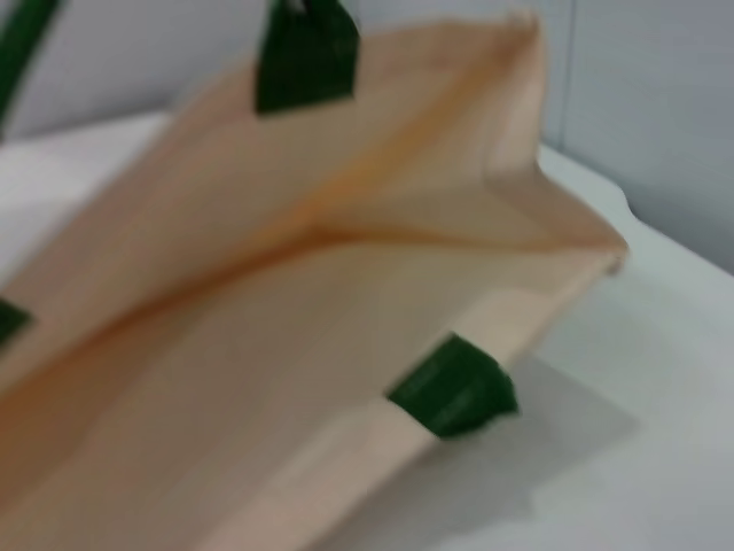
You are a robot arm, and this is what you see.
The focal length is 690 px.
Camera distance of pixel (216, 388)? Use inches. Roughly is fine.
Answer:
14 inches.
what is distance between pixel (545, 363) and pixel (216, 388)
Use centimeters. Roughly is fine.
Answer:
17 centimeters
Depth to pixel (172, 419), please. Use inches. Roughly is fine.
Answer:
Pixel (172, 419) sits about 13 inches away.
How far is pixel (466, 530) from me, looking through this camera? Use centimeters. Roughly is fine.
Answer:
I'd say 29 centimeters.
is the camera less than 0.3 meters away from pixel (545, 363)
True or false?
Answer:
false
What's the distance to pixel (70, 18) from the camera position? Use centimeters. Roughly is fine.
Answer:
66 centimeters from the camera.
